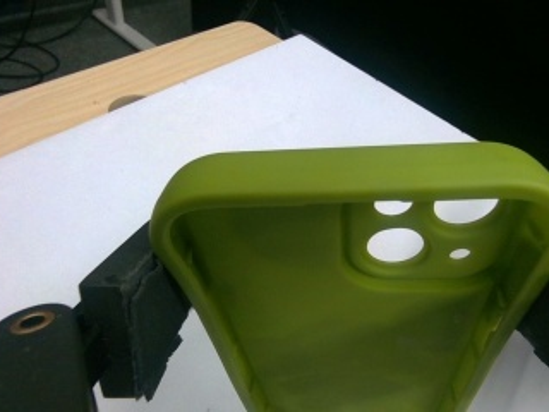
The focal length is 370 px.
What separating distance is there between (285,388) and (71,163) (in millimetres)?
260

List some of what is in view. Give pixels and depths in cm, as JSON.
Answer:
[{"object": "white table", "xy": [102, 181], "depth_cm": 30.1}, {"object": "green phone case", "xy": [359, 309], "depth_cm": 9.0}]

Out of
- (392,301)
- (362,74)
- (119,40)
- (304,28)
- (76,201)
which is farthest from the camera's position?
(119,40)

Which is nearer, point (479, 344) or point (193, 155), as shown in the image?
point (479, 344)

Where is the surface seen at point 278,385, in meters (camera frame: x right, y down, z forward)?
(0.002, 0.061, 0.127)

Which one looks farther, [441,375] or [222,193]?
[441,375]

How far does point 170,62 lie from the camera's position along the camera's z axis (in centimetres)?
45.0

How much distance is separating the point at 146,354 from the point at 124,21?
194.0 cm

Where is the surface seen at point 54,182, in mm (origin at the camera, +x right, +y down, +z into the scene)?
(-164, -17, 294)

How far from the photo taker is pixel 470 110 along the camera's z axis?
0.830 meters

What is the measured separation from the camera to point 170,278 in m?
0.083

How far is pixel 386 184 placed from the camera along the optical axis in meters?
0.060

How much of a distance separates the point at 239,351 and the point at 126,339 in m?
0.038

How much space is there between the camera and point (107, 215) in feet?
0.925

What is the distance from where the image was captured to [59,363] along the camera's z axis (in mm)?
58

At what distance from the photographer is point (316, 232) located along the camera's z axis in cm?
7.6

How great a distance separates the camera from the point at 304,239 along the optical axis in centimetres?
7.7
